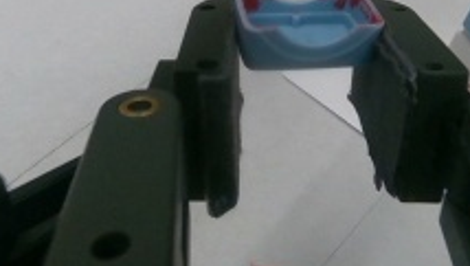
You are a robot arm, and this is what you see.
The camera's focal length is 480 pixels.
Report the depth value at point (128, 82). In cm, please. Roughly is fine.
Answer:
Depth: 18 cm.
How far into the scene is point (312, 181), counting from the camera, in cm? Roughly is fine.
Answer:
16 cm or so.
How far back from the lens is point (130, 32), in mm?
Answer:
197 mm.
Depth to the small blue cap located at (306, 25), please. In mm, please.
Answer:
It's roughly 81 mm from the lens.
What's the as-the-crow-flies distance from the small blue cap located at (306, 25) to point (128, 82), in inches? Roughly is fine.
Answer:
Looks like 5 in.
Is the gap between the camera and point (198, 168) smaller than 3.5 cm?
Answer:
no
